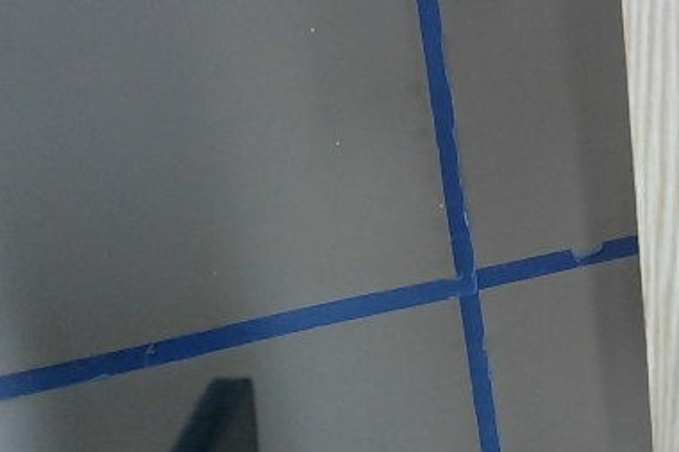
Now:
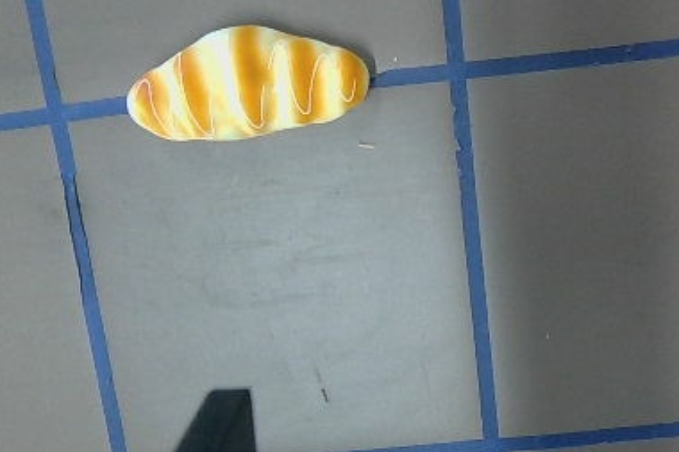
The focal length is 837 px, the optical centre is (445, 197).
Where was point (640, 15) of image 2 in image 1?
[159, 304]
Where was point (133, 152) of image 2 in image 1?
out of view
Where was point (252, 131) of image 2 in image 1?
out of view
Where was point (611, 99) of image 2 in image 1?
[133, 420]
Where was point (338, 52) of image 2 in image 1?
out of view
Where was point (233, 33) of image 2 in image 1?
out of view
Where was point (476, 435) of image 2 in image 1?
out of view
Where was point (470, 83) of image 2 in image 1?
out of view
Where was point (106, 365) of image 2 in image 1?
out of view
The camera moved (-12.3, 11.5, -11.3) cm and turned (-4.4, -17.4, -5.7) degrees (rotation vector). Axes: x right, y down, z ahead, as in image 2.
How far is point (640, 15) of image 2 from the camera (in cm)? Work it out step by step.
Same point in image 1: (159, 304)
Lens distortion: small
Without the rotation = (159, 304) rotated by (4.4, 17.4, 5.7) degrees = (419, 220)
Disparity in x = 419 - 640 = -221 px
Pixels from centre = 419 - 445 = -26 px
Depth = (focal length · move right - pixels from centre · move ahead) / disparity = (837 · (-12.3) - (-26) · (-11.3)) / (-221) = (-10295.1 - 293.8) / (-221) = -10588.9 / (-221) = 47.9 cm
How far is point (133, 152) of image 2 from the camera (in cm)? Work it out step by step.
Same point in image 1: out of view, so can't triangulate
Depth ≈ 50.2 cm
